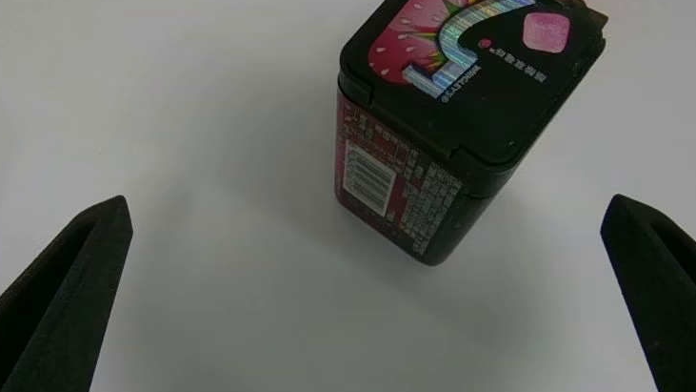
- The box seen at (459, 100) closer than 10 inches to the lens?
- yes
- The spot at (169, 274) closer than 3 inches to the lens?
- no
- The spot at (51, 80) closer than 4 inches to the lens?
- no
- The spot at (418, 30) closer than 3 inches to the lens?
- no
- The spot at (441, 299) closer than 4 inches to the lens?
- no
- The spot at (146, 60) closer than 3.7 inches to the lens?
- no
